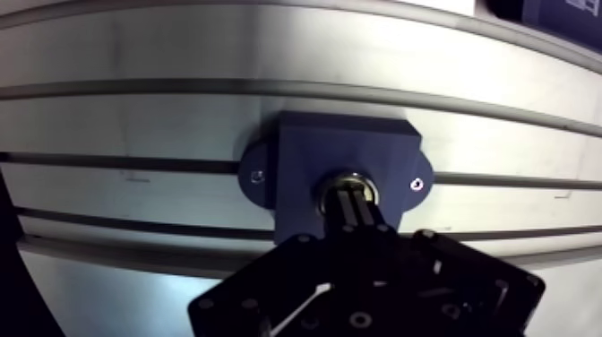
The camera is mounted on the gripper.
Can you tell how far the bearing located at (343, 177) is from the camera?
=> 17.7 cm
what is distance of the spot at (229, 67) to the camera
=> 17.6 cm
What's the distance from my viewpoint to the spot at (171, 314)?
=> 25.3 cm
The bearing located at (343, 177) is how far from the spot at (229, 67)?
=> 8.4 cm
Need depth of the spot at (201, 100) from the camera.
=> 18.4 cm
